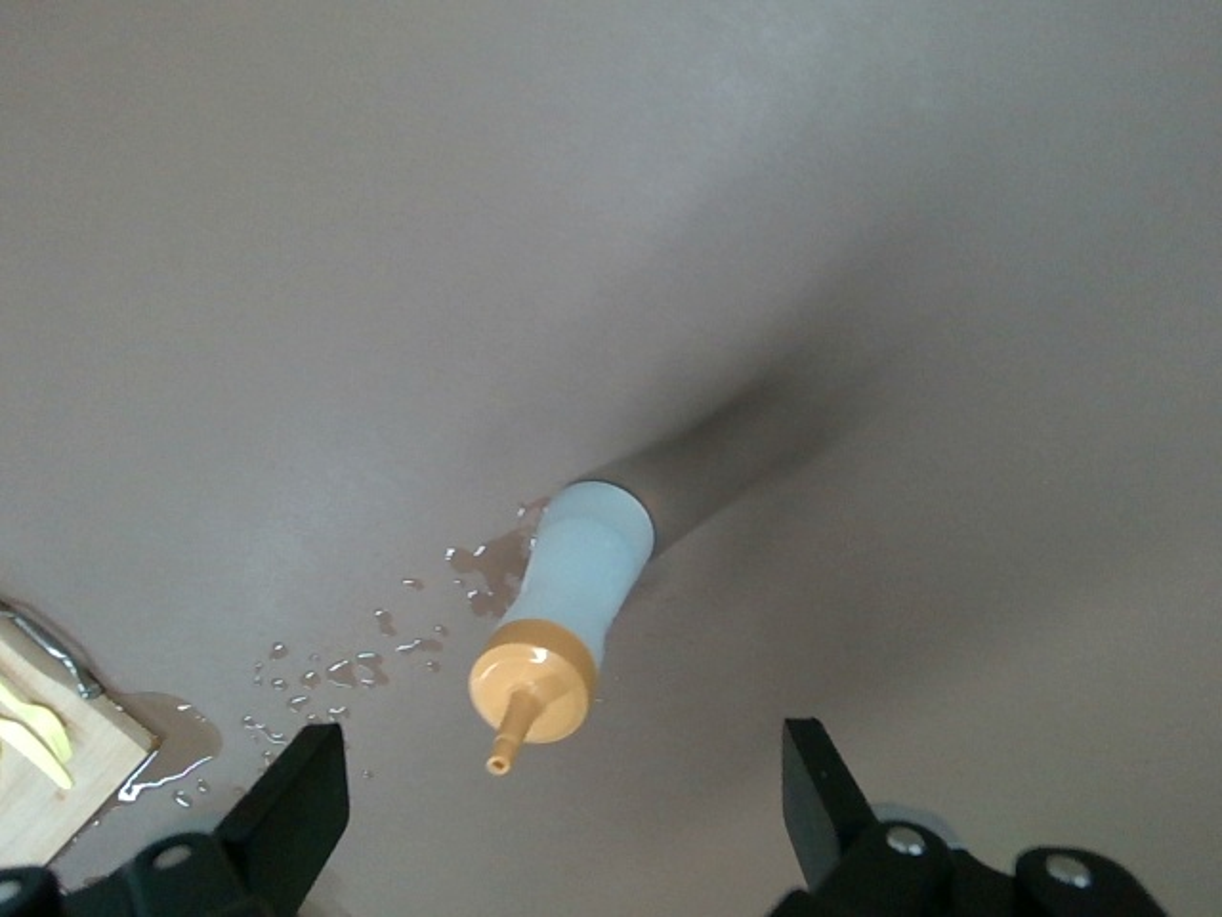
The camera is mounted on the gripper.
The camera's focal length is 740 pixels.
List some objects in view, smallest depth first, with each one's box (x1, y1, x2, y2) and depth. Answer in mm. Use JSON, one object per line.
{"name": "yellow plastic utensil", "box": [0, 676, 73, 764], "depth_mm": 592}
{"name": "wooden cutting board", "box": [0, 619, 157, 867], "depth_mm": 645}

